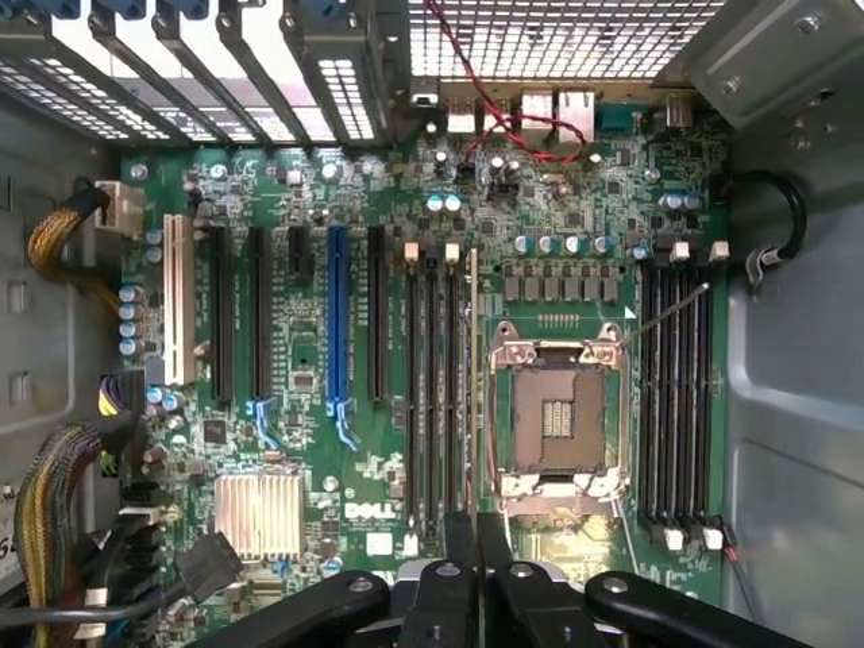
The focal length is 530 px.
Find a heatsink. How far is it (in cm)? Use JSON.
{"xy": [257, 513], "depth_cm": 27.8}
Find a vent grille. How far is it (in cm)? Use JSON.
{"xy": [540, 34], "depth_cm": 20.5}
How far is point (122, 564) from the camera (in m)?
0.28
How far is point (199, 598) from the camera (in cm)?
22.4
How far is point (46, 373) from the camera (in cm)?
23.6
